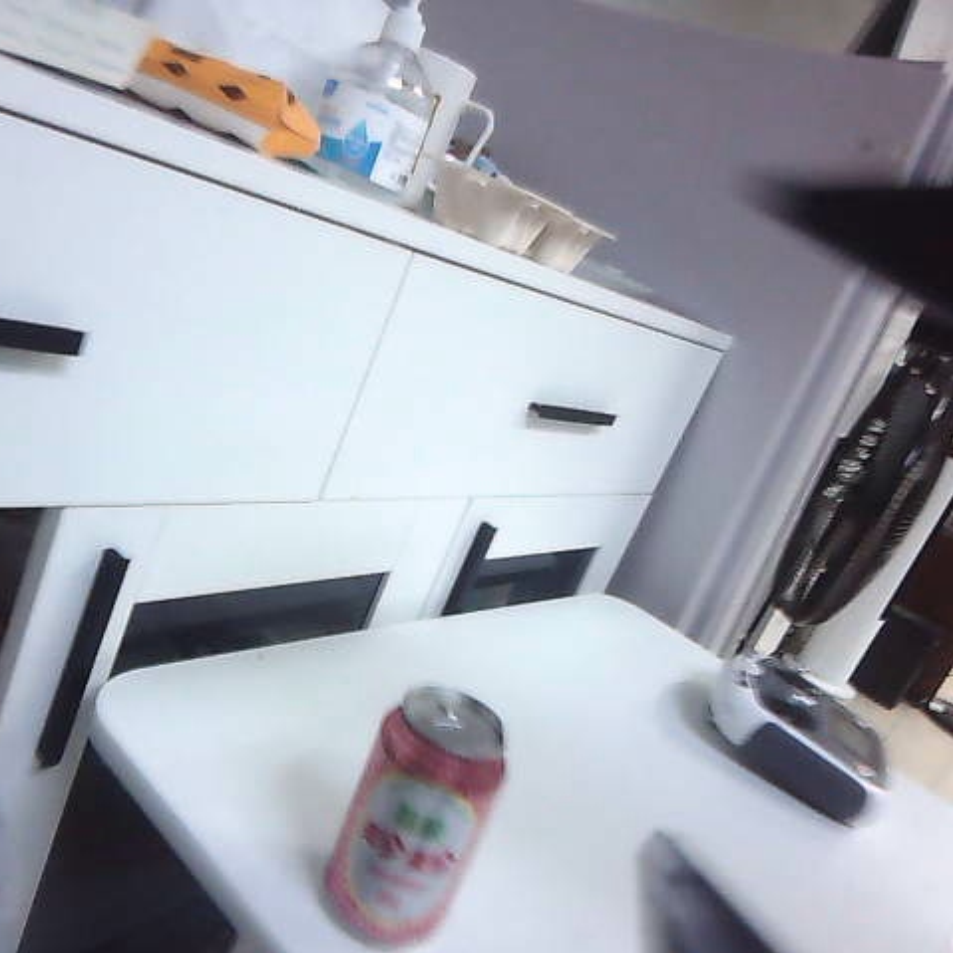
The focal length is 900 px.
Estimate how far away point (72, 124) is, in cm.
39.7
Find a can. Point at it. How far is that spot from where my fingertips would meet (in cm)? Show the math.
Where the fingertips would meet: at (310, 842), depth ≈ 9.5 cm
Can: at (432, 776), depth ≈ 40.6 cm
Ahead = object depth - fingertip depth = 40.6 - 9.5 = 31.1 cm
Right of the fingertips ≈ 2.4 cm
Down from the fingertips ≈ 9.5 cm
Distance = √(ahead² + right² + down²) = √(31.1² + 2.4² + 9.5²) = 32.6 cm
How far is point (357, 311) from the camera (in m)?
0.580
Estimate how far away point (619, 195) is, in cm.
111.1
